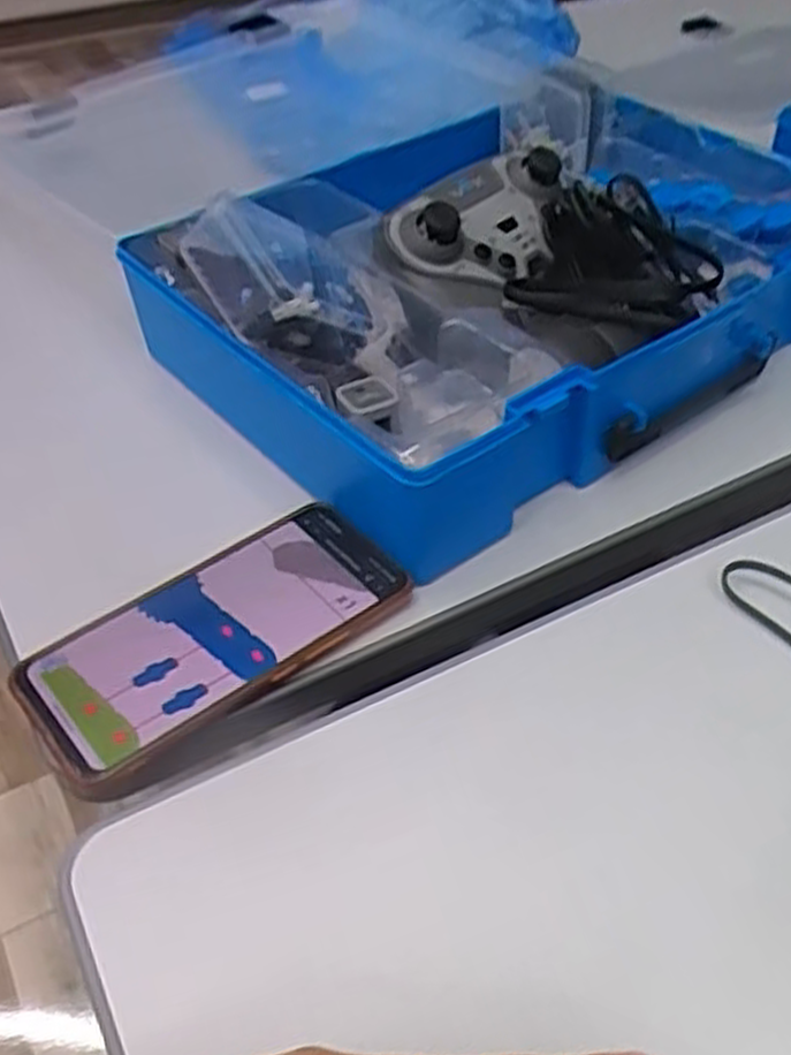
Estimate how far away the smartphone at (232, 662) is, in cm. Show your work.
Edges: (46, 748), (370, 542)
Physical size across the line of sight ~ 16.2 cm
Apparent size = sqrt((370 - 46)**2 + (748 - 542)**2) = 384 px
Focal length ~ 920 px
Distance = focal length * physical size / apparent size = 920 * 16.2 / 384 = 38.8 cm
